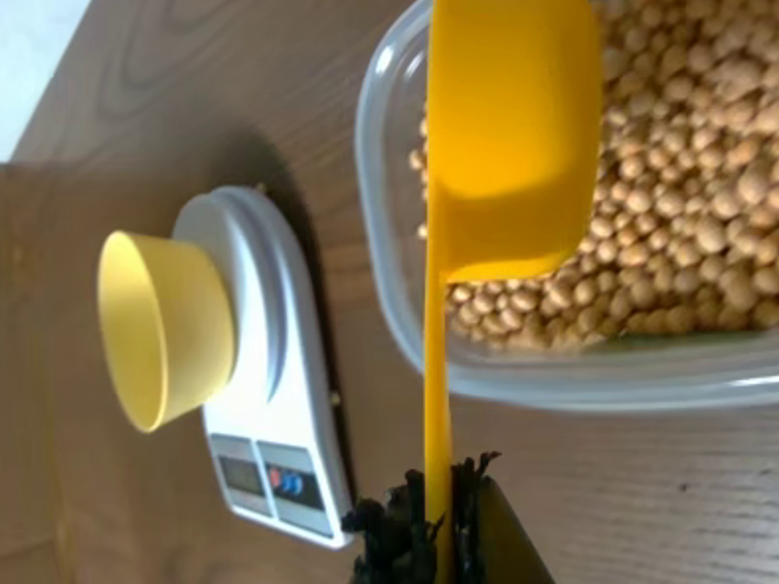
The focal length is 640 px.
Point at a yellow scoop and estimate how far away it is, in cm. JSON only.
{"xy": [515, 36], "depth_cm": 11.5}
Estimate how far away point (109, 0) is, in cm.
58.4
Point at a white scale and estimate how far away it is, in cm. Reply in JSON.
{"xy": [267, 414], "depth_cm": 39.4}
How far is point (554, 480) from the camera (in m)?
0.263
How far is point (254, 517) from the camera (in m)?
0.446
